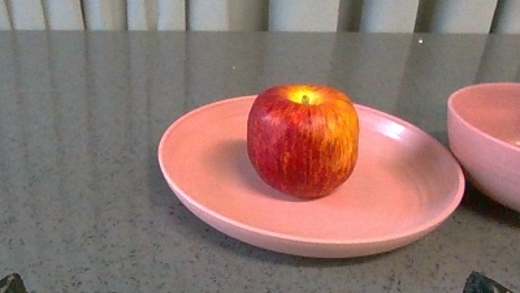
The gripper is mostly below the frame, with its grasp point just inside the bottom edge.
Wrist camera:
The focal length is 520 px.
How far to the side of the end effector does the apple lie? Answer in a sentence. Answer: Seen from the wrist camera, the apple is offset from the fingertips by 5.6 centimeters to the right.
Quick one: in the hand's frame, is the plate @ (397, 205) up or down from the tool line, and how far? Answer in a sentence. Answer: The TCP, moving up or down in the tool frame to center on the plate @ (397, 205), needs to go 11.0 centimeters down.
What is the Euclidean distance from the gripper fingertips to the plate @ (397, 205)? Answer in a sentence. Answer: The plate lies roughly 25.2 centimeters from the fingertips.
